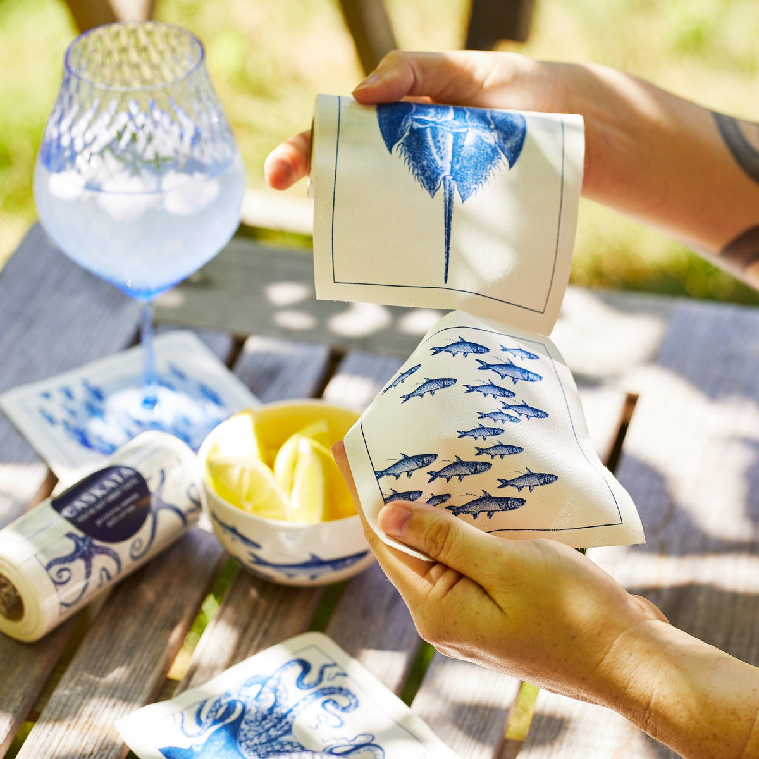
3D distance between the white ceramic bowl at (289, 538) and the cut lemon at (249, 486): 37 mm
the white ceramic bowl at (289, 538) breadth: 91 mm
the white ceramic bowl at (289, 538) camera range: 654 mm
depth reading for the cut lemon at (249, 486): 674 mm
